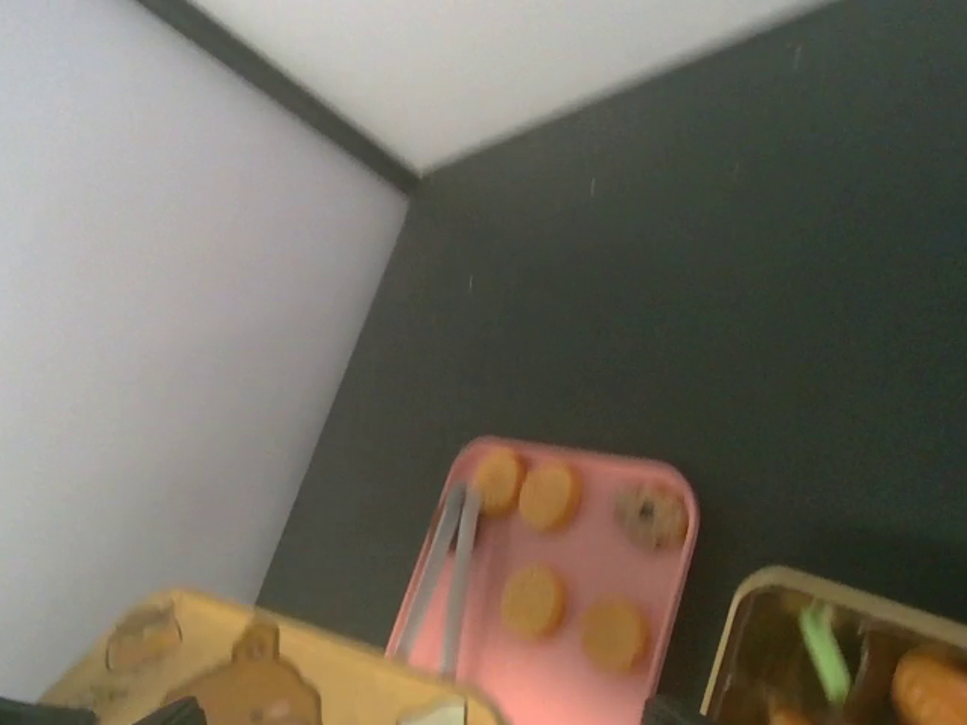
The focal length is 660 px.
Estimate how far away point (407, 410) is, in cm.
65.6
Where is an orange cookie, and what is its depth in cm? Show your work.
Pixel: (550, 487)
Opposite edges: (549, 464), (549, 529)
Apparent span = 529 - 464 = 65 px
Physical span ≈ 4.5 cm
Distance from the camera = focal length · physical span / apparent span = 660 · 4.5 / 65 = 45.7 cm
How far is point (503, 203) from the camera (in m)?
0.682
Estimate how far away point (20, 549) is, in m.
0.665
